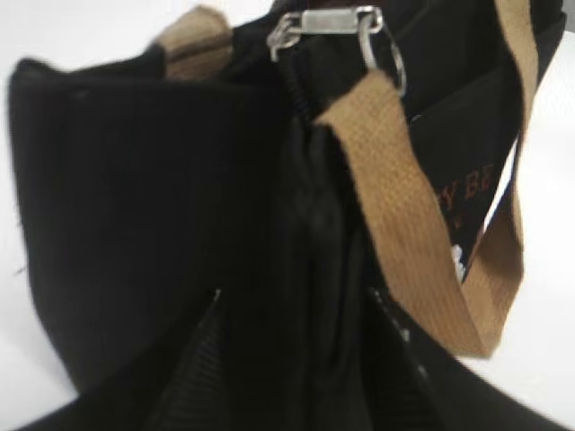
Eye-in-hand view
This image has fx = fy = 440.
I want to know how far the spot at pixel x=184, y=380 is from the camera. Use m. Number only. 0.075
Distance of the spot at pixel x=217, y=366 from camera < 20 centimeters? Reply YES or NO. YES.
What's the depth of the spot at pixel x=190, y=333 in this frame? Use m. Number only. 0.091
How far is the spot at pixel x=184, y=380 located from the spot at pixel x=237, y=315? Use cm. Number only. 3.3
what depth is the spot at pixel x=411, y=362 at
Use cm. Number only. 8.2
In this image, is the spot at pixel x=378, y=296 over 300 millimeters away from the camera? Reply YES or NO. NO.
